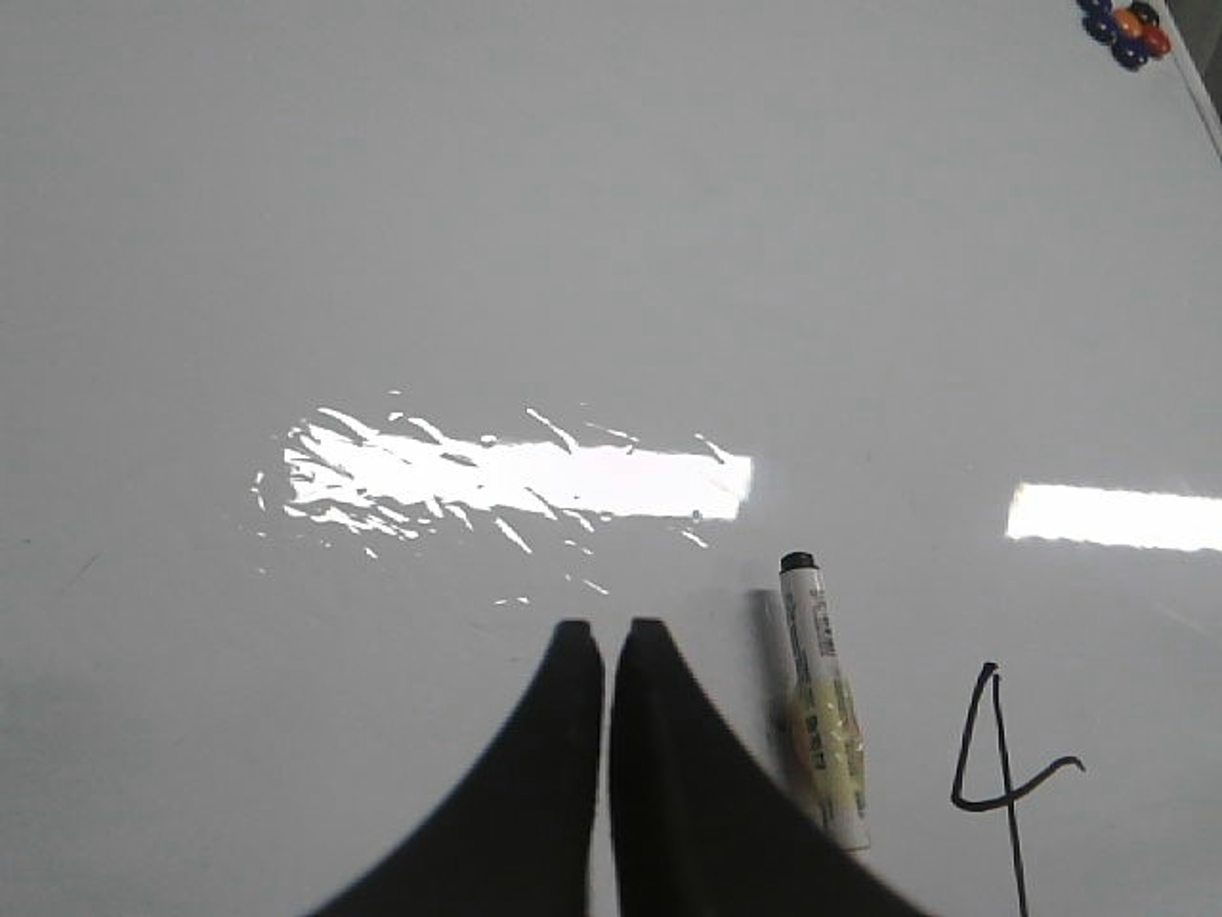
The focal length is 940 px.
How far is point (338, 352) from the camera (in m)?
0.355
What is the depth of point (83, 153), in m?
0.348
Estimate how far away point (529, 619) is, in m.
0.341
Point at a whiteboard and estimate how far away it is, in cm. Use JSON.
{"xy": [881, 256], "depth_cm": 50.2}
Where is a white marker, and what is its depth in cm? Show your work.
Position in the image: (825, 726)
Edges: (789, 708), (850, 696)
Size in pixels = √((850 - 789)² + (708 - 696)²) = 62 px
True size ≈ 2.4 cm
Distance = focal length × true size / size in pixels = 940 × 2.4 / 62 = 36.4 cm
